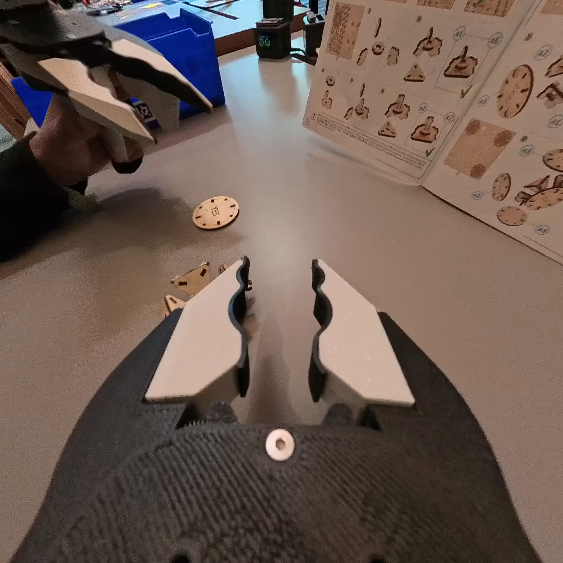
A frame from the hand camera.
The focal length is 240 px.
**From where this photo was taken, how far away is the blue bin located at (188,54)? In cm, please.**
~35.5 cm

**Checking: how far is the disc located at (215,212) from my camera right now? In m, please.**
~0.265 m

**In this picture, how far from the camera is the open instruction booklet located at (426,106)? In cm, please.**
~21.9 cm

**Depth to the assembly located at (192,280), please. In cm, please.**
~17.9 cm

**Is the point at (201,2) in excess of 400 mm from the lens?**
yep

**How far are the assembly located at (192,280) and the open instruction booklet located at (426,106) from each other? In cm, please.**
~26.2 cm

